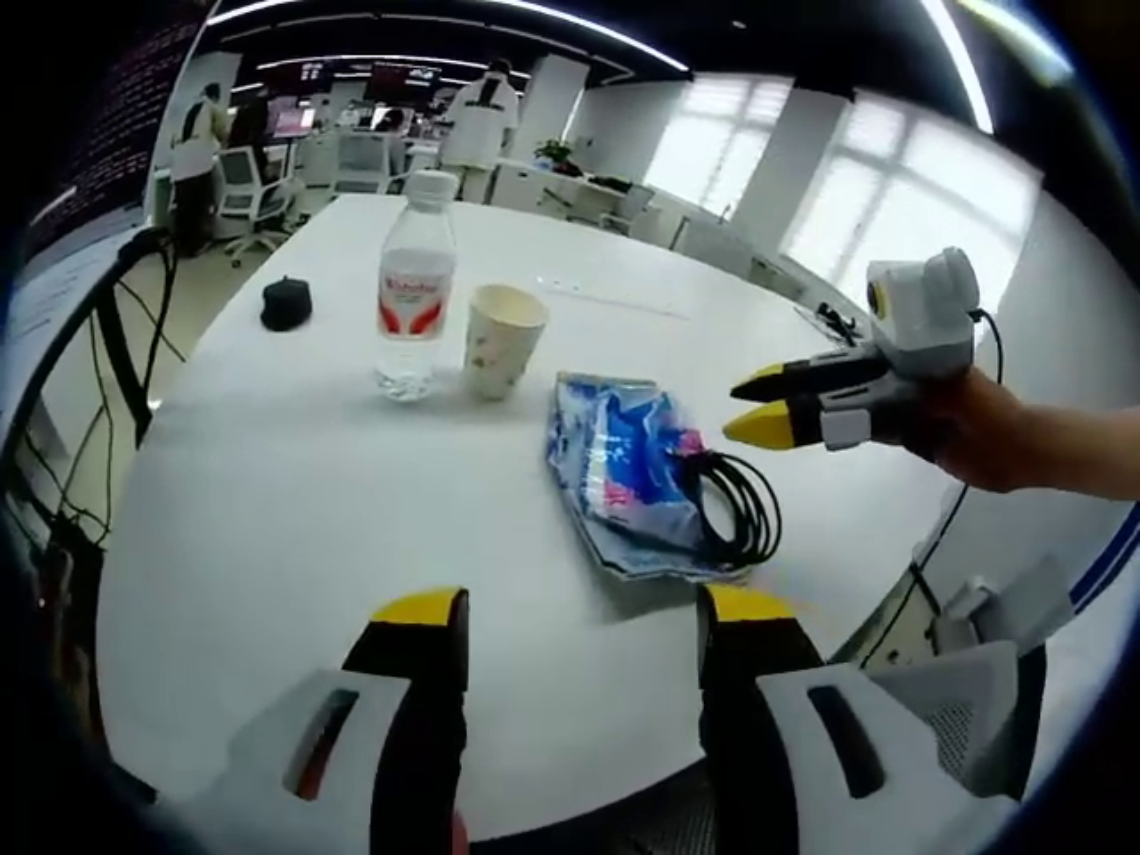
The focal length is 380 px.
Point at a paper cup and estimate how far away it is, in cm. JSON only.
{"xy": [501, 339], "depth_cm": 27.6}
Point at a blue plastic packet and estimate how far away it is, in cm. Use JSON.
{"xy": [624, 478], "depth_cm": 27.4}
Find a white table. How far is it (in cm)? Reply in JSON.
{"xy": [285, 517], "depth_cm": 17.6}
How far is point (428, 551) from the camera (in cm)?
20.3
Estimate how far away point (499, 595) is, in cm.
19.9
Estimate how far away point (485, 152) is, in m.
2.12
